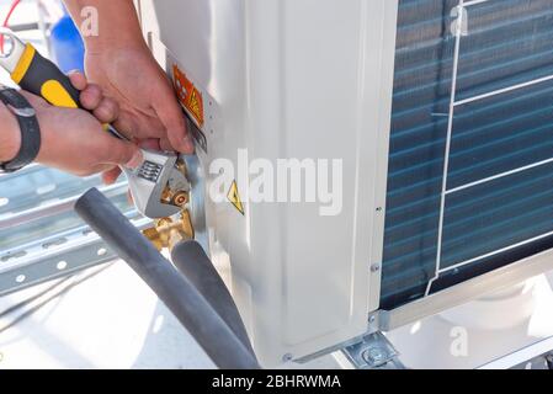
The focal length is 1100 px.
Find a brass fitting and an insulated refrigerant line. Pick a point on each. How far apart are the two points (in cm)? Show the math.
Brass fitting: at (170, 230), depth ≈ 126.3 cm
Insulated refrigerant line: at (166, 283), depth ≈ 103.9 cm
Difference in the image plane ≈ 4.7 cm
Depth difference = 126.3 - 103.9 = 22.4 cm
Straight-line distance = √(difference in the image plane² + depth difference²) = √(4.7² + 22.4²) = 22.9 cm
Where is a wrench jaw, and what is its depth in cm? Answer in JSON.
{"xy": [157, 185], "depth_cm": 118.8}
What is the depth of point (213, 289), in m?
1.134
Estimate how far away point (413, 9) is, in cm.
101.3
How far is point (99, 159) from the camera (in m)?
1.169
